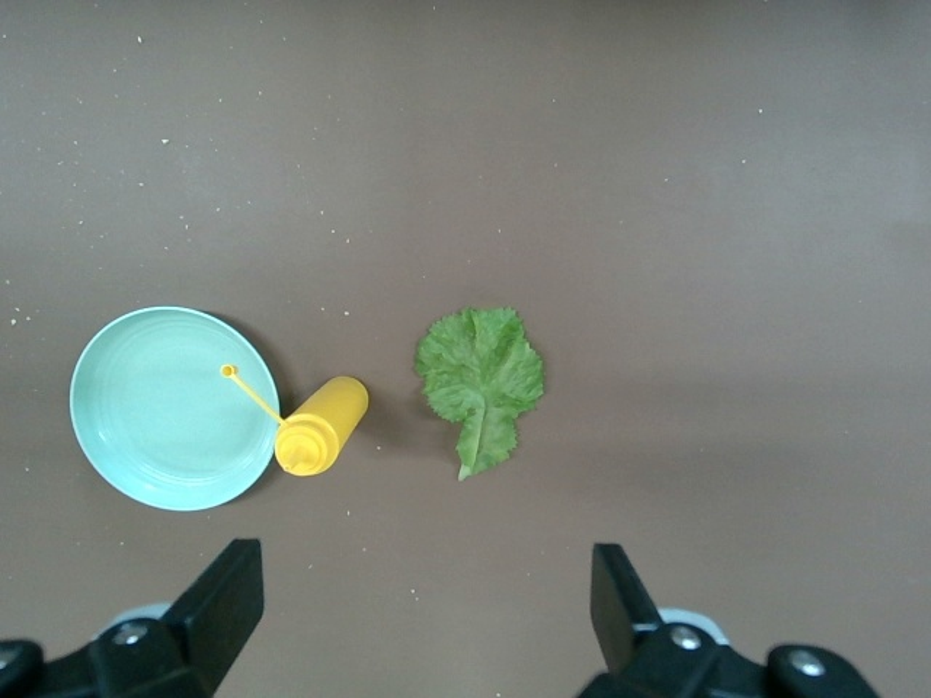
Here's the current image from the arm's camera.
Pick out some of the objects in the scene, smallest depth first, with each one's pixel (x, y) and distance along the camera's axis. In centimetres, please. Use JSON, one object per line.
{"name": "yellow squeeze bottle", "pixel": [309, 441], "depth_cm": 39.9}
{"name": "green leaf", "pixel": [479, 370], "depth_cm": 53.5}
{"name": "light blue plate", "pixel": [154, 412], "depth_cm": 54.6}

